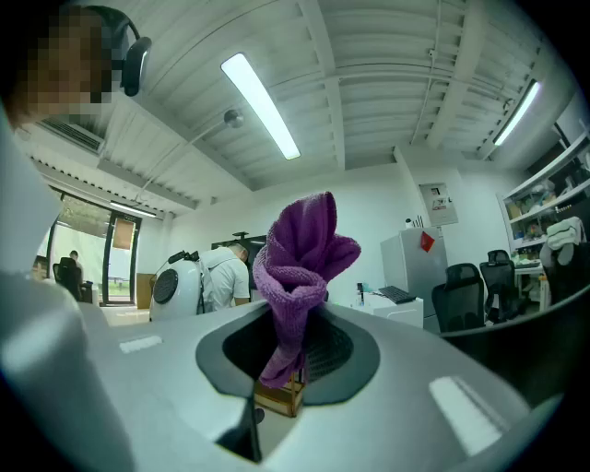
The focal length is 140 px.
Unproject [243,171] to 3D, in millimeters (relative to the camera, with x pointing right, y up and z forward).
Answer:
(-840, 995, 2086)

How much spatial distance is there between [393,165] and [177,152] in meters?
3.15

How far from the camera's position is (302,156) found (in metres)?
1.87

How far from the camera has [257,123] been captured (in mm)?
1324

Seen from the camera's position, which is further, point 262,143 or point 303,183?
point 303,183

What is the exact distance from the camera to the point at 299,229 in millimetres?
94

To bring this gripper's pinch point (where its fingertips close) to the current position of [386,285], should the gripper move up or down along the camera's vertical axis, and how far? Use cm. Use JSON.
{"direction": "down", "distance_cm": 56.9}

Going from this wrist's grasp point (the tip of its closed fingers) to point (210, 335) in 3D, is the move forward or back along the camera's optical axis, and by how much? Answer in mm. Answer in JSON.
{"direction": "back", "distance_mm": 52}

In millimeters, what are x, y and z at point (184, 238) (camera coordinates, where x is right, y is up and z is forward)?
(-2647, -155, 2814)

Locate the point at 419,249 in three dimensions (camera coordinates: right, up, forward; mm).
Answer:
(1092, -154, 972)

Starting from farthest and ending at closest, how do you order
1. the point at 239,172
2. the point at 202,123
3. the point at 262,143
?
the point at 239,172, the point at 262,143, the point at 202,123

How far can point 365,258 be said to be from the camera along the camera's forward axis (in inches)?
63.23

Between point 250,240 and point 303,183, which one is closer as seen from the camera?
point 250,240

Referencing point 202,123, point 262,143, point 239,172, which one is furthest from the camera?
point 239,172

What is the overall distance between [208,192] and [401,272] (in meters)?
3.34

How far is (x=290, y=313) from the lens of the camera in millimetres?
68

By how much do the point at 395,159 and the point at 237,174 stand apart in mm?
2495

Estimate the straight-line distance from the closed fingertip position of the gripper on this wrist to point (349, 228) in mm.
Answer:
1799

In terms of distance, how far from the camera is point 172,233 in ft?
10.11

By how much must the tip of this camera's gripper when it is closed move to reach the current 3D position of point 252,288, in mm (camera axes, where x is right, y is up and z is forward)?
(-535, -654, 1525)

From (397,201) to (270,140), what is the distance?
6.111 feet

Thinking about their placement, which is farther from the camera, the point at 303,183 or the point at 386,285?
the point at 303,183

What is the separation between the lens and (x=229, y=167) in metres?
1.86

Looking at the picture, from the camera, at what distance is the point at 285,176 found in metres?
2.25

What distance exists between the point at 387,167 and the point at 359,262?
1.47 meters

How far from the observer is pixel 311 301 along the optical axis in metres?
0.07

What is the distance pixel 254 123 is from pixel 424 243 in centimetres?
211.8
